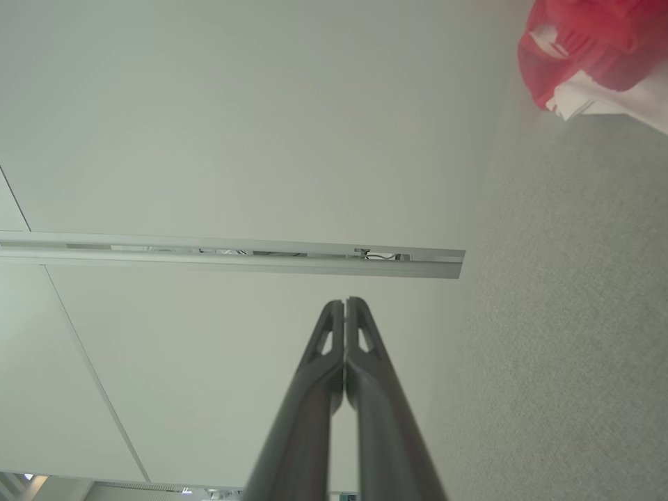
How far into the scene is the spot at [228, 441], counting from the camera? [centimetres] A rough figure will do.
101 cm.
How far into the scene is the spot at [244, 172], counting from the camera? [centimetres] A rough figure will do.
68 cm.
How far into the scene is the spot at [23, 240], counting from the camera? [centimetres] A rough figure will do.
76 cm.
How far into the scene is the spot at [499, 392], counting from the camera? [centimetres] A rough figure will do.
29 cm.
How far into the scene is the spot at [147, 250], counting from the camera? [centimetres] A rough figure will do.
77 cm.
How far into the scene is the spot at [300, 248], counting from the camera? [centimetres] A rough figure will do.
75 cm.
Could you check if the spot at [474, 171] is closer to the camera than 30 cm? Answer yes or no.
No.
